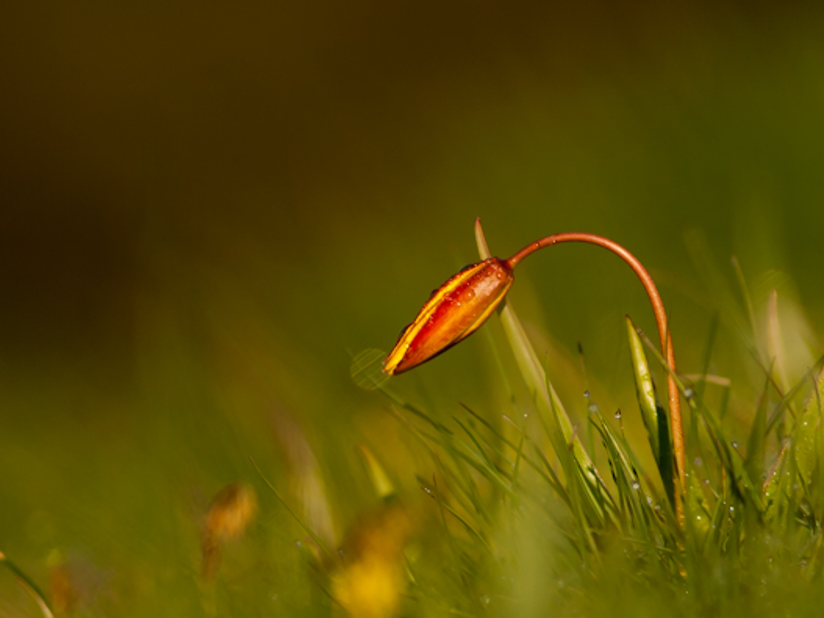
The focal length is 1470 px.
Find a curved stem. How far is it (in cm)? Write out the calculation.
Pixel: (665, 344)
Endpoints: (580, 232), (684, 526)
Size in pixels = √((684 - 580)² + (526 - 232)²) = 312 px
True size ≈ 5.5 cm
Distance = focal length × true size / size in pixels = 1470 × 5.5 / 312 = 25.9 cm
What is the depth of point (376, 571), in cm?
27.3
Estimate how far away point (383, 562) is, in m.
0.275
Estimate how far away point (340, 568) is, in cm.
28.0
